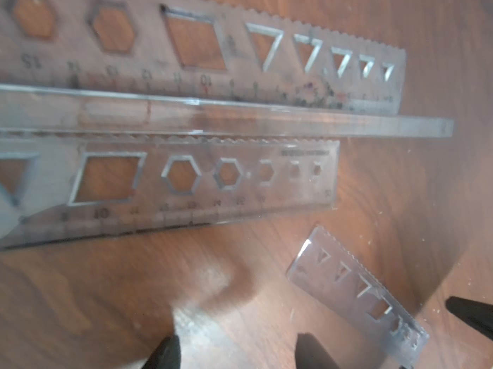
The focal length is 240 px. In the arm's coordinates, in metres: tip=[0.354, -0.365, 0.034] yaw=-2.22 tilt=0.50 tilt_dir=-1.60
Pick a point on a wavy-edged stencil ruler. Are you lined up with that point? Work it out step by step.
Wavy-edged stencil ruler: pixel (164, 43)
Spot straight below the gripper: (226, 315)
Gap right in the picture ≈ -0.022 m
Gap up in the picture ≈ 0.103 m
Picture right, in the arm's axes = (cos(yaw), sin(yaw)) = (cos(-2.22), sin(-2.22)) = (-0.605, -0.797)
Picture up, in the arm's axes = (-sin(yaw), cos(yaw)) = (0.797, -0.605)
Move = gap right × picture right + gap up × picture up = -0.022 × (-0.605, -0.797) + 0.103 × (0.797, -0.605) = (0.095, -0.045) m
Target = tip + move = (0.354, -0.365) + (0.095, -0.045) = (0.449, -0.410) m
Length of the move = √(0.095² + (-0.045)²) = 0.105 m
Lined up (within 0.02 m)? 0.105 ≥ 0.02, so no
